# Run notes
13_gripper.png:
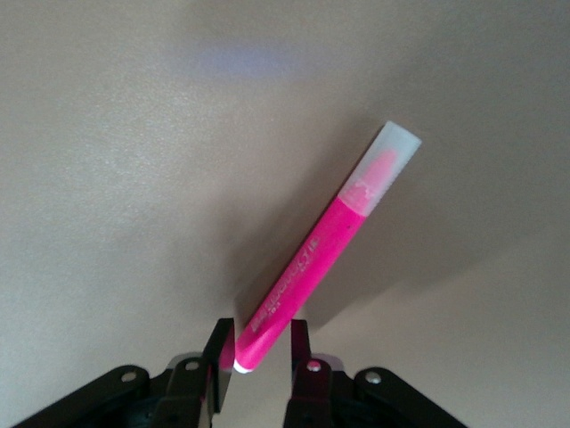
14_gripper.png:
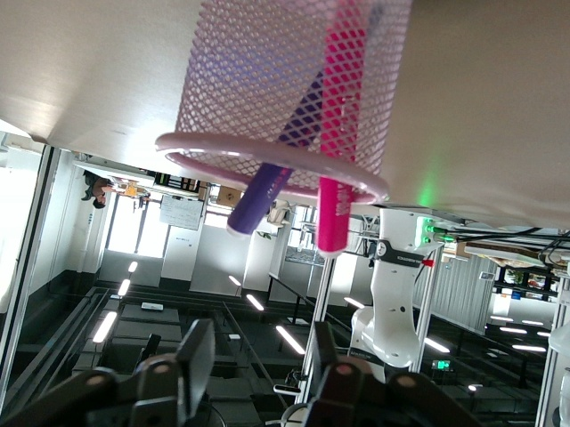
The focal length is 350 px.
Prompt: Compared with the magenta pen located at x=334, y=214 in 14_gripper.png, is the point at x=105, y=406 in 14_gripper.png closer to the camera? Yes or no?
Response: yes

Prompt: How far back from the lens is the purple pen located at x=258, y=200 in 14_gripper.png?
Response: 12.5 cm

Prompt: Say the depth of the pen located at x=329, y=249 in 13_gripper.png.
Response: 14.7 cm

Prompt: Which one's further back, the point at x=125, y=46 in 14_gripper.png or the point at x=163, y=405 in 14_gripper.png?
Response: the point at x=125, y=46 in 14_gripper.png

